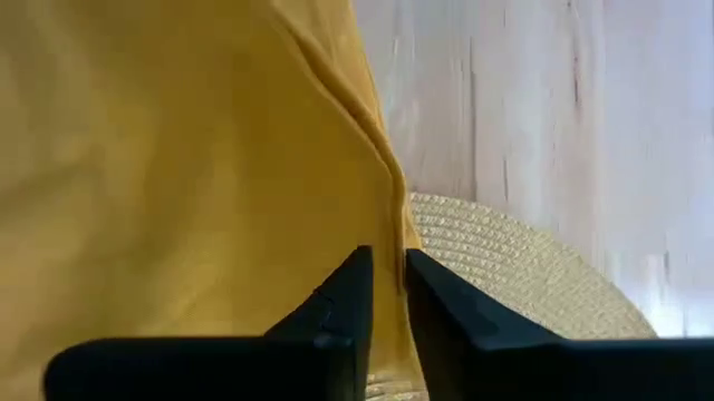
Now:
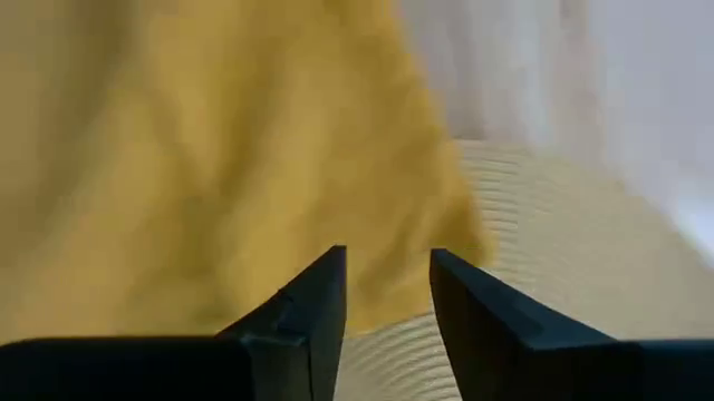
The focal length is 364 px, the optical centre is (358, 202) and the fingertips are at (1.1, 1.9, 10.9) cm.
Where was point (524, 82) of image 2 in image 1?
[526, 148]
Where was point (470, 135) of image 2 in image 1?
[450, 194]
